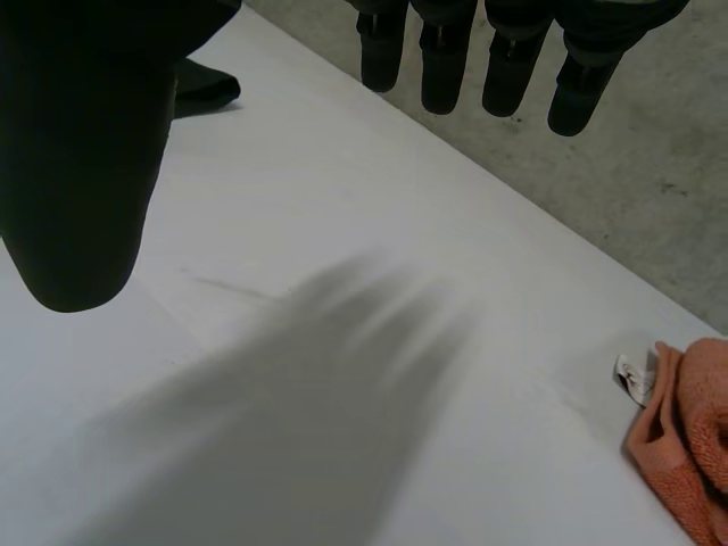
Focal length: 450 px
Input: Farther one, the spot at (714, 197) or the spot at (112, 386)?
Output: The spot at (714, 197).
Input: Give me the range from the camera to the spot at (502, 333). [inches] Roughly is fine. Write numbers in words.
Output: Twelve inches.
Input: Taking 30 inches as the threshold, is the spot at (331, 154) beyond it from the camera?
Output: Nope.
Input: Taking 10 inches as the threshold, is the spot at (643, 263) beyond it from the camera?
Output: Yep.
Input: Work out how far the spot at (530, 234) is from the camera's viewpoint. [inches] Roughly is fine. Write numbers in words.
Output: Nineteen inches.
Input: Camera-to-spot at (333, 278) range? [inches] Roughly is fine. Write numbers in words.
Output: Ten inches.
Input: dist the spot at (331, 154) to the spot at (714, 197)? [inches] Roughly is fine. Write numbers in words.
Output: Eighteen inches.
